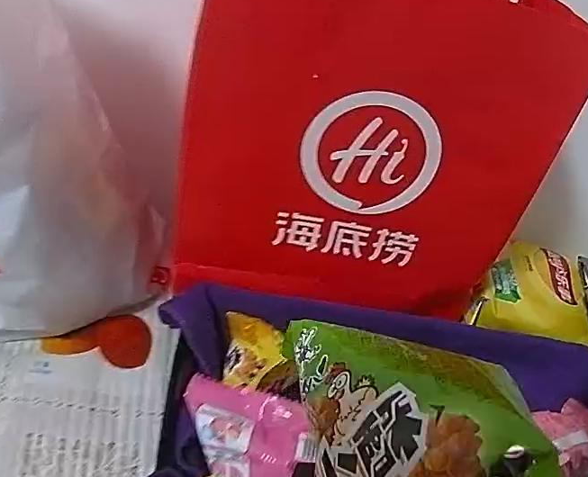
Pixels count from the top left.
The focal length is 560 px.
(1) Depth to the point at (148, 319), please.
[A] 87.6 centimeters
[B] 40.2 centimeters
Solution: [B]
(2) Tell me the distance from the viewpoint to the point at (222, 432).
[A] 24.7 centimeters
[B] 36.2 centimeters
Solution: [A]
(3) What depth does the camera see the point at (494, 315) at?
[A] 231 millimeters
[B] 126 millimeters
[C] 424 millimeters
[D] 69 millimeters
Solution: [C]
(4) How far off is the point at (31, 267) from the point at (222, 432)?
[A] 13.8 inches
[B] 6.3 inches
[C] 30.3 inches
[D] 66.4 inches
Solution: [B]
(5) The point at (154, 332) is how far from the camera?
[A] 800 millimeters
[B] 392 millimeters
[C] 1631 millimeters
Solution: [B]
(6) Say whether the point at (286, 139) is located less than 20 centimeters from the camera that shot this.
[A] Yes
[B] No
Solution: [B]
